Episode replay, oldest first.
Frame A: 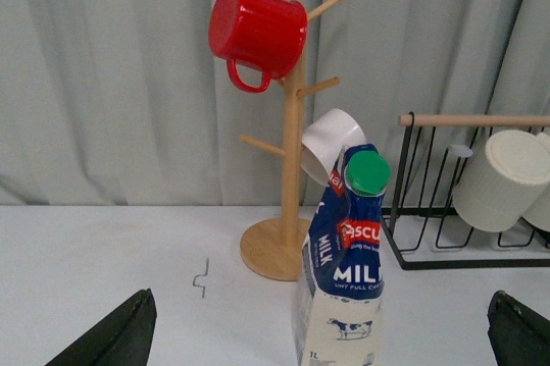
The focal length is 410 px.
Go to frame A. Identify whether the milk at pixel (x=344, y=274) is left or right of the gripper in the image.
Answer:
That's right.
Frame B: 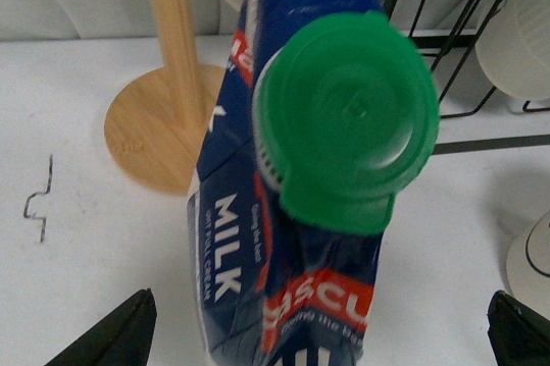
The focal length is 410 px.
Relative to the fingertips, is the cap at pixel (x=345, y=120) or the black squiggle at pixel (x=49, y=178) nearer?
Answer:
The answer is the cap.
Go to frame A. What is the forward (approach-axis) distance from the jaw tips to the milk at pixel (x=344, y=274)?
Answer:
About 15.8 centimetres along the axis.
